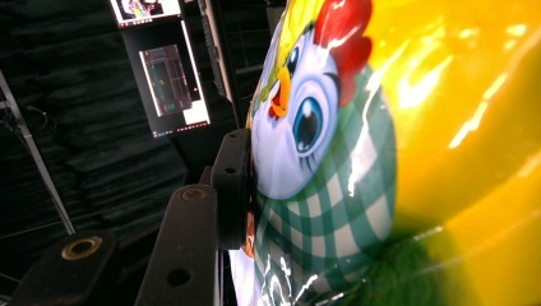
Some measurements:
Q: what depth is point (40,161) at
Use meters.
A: About 1.891 m.
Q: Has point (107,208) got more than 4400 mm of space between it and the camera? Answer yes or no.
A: No.
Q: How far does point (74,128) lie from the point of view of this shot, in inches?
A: About 74.8 in.
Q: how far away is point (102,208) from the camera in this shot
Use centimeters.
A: About 209.0 cm.
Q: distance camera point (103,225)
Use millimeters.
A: About 2127 mm.
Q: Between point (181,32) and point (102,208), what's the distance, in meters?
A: About 1.462 m.
